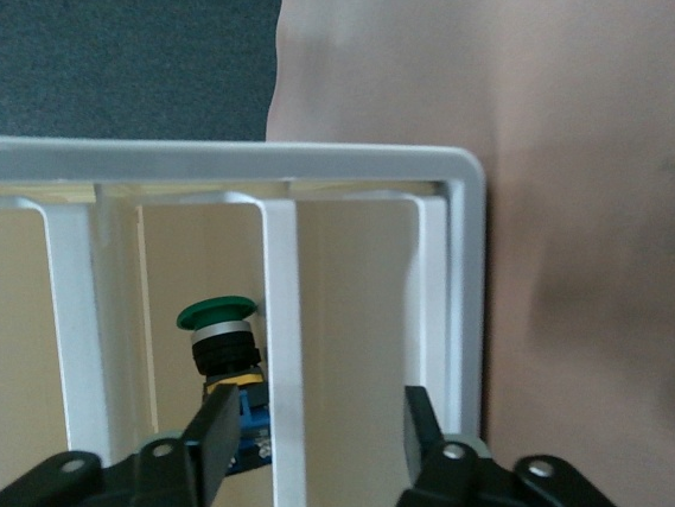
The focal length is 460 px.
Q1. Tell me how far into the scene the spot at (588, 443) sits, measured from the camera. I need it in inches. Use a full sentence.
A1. From the lens, the spot at (588, 443) is about 6.0 in away.

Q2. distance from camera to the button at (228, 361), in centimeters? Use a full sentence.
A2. The button at (228, 361) has a depth from the camera of 21.3 cm.

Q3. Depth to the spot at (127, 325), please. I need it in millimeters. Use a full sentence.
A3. From the lens, the spot at (127, 325) is about 184 mm away.

